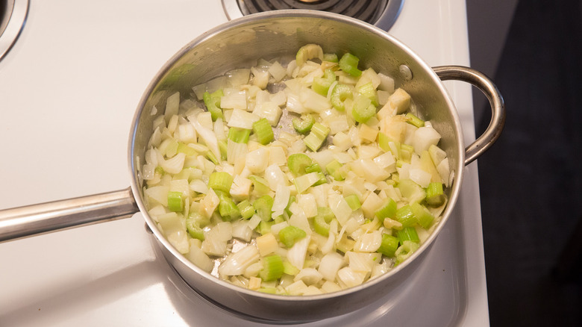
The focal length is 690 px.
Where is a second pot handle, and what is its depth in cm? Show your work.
Location: (492, 101)
Endpoints: (464, 66), (492, 145)
Span in pixels = √((492 − 464)² + (145 − 66)²) = 84 px
Actual span ≈ 6.8 cm
Depth = focal length × actual span / span in pixels = 690 × 6.8 / 84 = 55.9 cm
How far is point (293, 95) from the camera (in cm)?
65.8
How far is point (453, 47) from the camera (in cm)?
64.5
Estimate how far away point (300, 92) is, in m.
0.66
